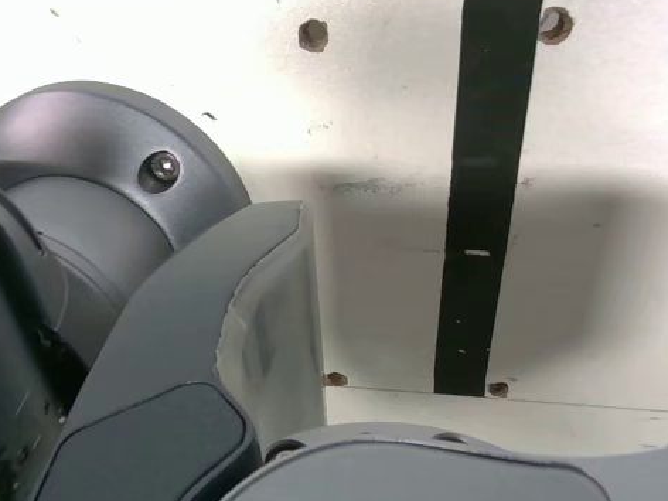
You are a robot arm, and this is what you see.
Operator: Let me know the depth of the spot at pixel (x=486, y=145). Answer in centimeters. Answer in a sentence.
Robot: The estimated depth of the spot at pixel (x=486, y=145) from the camera is 16.7 cm.
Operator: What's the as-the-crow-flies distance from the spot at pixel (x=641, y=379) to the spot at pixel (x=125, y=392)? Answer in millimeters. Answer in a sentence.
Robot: The spot at pixel (x=641, y=379) and the spot at pixel (x=125, y=392) sit about 200 mm from each other.
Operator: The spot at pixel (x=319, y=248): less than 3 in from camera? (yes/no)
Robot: No
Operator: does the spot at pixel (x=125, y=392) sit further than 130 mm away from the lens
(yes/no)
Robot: No
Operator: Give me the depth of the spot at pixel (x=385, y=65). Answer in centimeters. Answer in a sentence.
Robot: In camera coordinates, the spot at pixel (x=385, y=65) has a depth of 15.7 cm.
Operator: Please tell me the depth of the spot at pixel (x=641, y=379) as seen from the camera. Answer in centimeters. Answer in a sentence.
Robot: Looking through the camera, the spot at pixel (x=641, y=379) is about 21.0 cm away.
